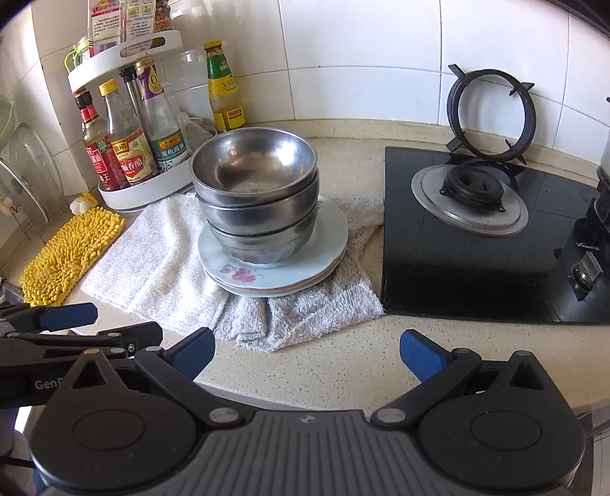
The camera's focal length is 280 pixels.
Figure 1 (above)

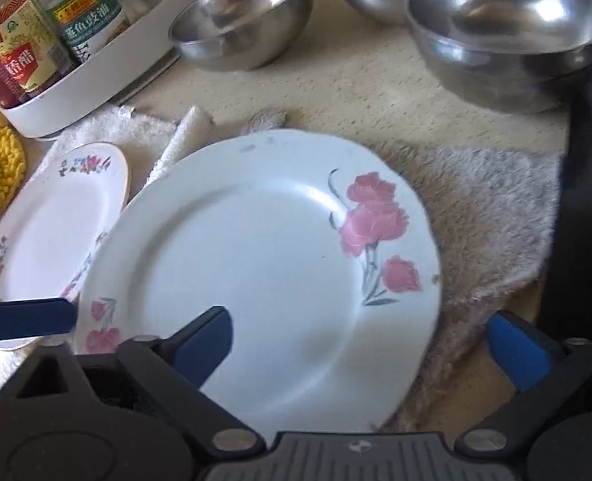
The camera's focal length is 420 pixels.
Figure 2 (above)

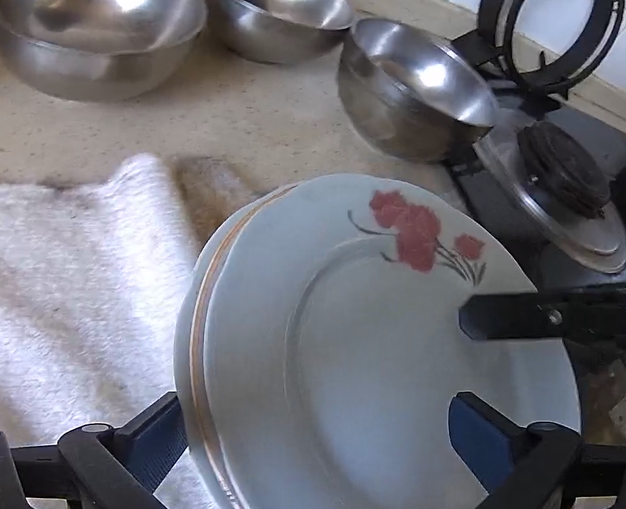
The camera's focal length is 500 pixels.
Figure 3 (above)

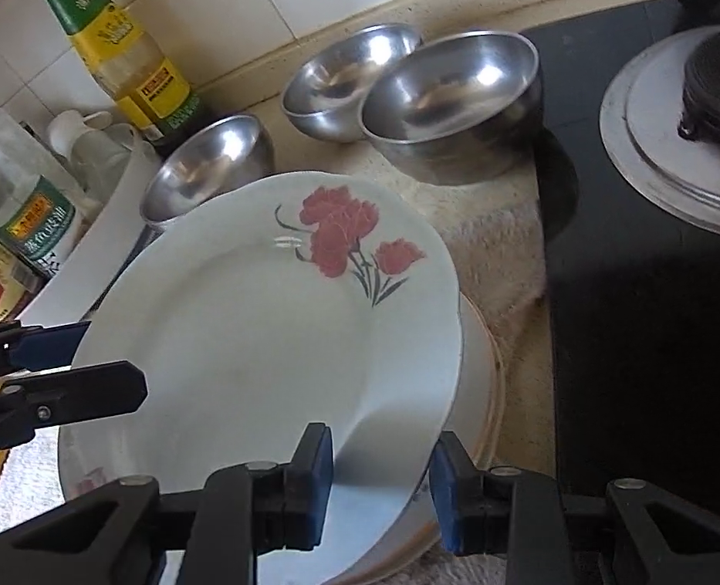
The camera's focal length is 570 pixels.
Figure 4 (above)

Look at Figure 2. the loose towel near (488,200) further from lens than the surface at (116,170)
no
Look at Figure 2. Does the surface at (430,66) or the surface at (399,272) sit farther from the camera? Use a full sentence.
As for the surface at (430,66) and the surface at (399,272), the farther away is the surface at (430,66).
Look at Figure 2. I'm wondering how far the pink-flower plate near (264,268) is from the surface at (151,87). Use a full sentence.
Going straight from the surface at (151,87) to the pink-flower plate near (264,268) covers 263 millimeters.
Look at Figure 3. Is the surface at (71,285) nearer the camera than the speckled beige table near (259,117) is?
yes
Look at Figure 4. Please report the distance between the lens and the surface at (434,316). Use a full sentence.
The surface at (434,316) appears at a camera distance of 159 millimeters.
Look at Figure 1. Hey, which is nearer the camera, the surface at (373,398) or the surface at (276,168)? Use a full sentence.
In the depth comparison of the surface at (373,398) and the surface at (276,168), the closer one is the surface at (373,398).
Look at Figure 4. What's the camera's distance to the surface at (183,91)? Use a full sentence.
Measured from the camera, the surface at (183,91) is 530 millimeters away.
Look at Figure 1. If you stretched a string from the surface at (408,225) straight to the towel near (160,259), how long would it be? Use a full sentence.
The straight-line distance between the surface at (408,225) and the towel near (160,259) is 347 millimeters.
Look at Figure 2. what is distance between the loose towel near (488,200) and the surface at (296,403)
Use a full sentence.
The estimated distance from the surface at (296,403) to the loose towel near (488,200) is 122 millimeters.
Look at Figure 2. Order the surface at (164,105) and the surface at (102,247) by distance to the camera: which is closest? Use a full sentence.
Comparing how far the surface at (164,105) and the surface at (102,247) are from the camera, the nearer is the surface at (102,247).
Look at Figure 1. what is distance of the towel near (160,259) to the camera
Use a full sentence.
The scene depth at the towel near (160,259) is 371 millimeters.
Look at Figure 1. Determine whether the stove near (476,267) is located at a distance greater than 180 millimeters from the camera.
yes
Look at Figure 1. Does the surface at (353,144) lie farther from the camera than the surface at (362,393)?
yes
